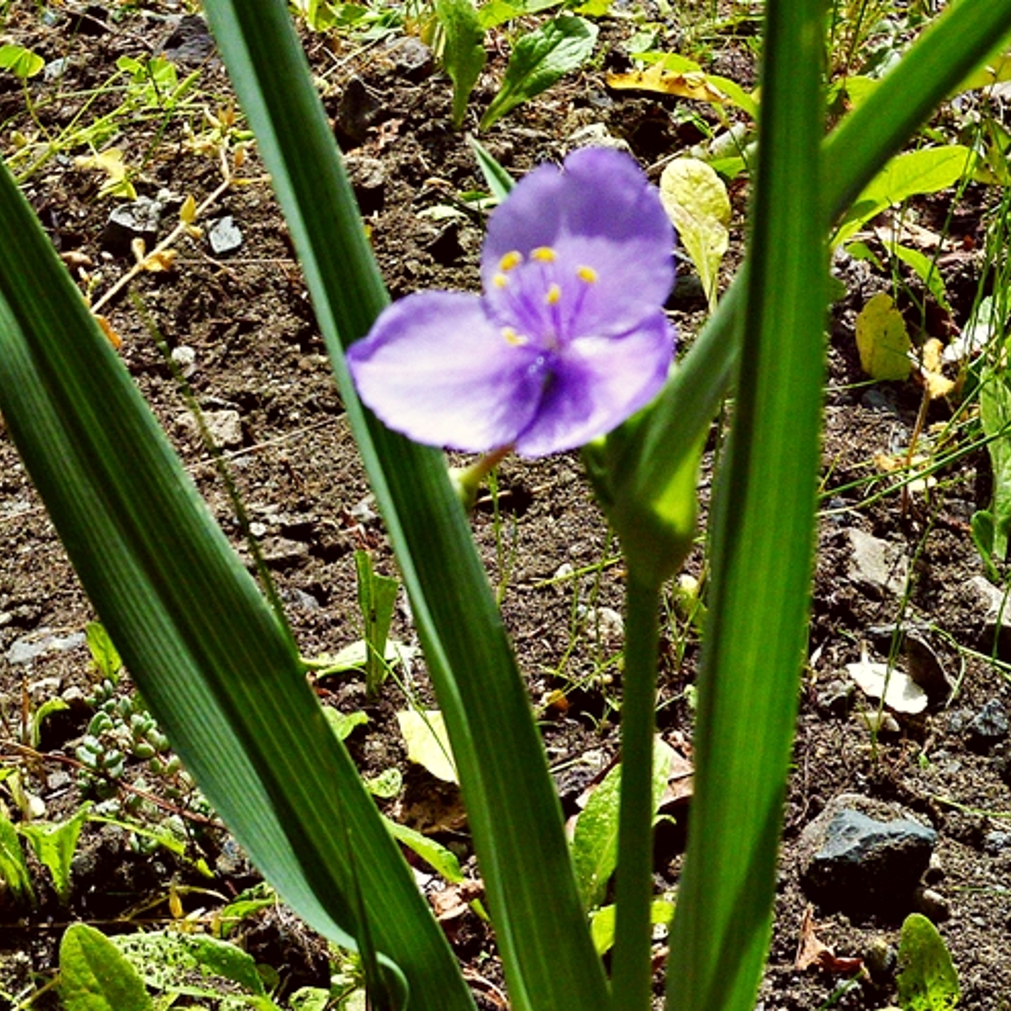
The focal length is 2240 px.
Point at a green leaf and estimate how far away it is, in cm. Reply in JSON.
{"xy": [1005, 464], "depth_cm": 44.4}
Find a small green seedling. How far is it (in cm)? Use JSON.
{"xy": [374, 619], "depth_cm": 40.1}
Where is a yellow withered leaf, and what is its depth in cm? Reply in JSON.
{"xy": [699, 215], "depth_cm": 44.8}
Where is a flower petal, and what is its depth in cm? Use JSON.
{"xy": [446, 374], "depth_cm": 25.3}
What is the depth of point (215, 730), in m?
0.293
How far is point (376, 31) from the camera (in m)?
0.580
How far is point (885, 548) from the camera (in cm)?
43.9
